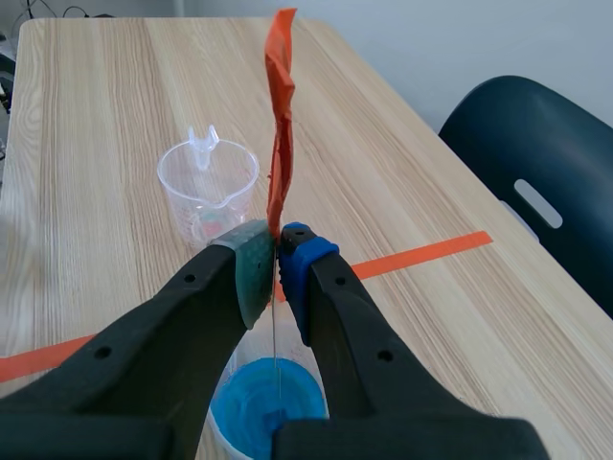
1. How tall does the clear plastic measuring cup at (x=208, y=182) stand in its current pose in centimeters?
Its top is 8.9 centimeters up.
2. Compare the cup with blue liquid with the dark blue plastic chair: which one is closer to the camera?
Going with the cup with blue liquid.
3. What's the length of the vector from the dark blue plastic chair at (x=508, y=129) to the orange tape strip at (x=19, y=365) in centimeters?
The distance is about 74.2 centimeters.
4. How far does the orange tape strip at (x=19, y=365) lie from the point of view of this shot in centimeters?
The orange tape strip at (x=19, y=365) sits about 29.9 centimeters away.
